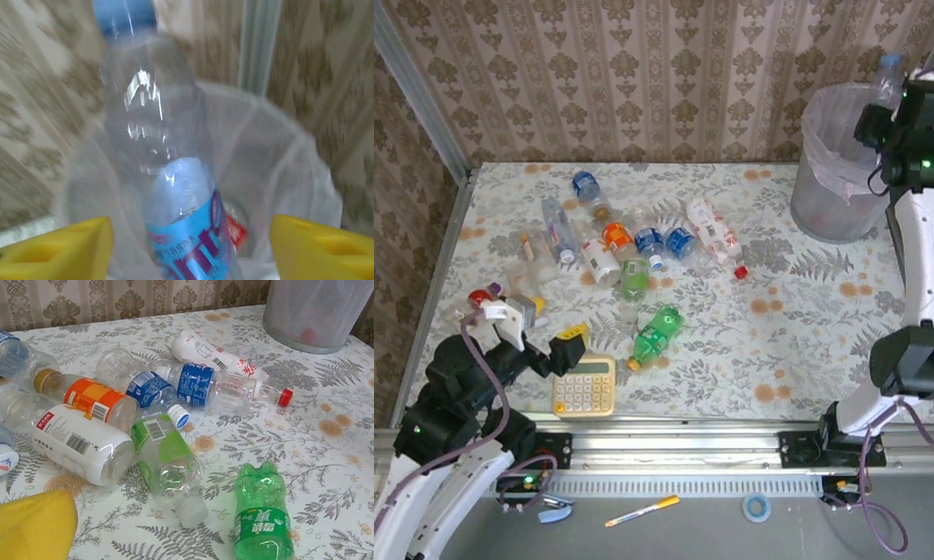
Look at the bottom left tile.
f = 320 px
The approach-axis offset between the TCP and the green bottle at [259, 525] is 156 mm.
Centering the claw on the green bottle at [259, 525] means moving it 28 mm to the right and 192 mm down.
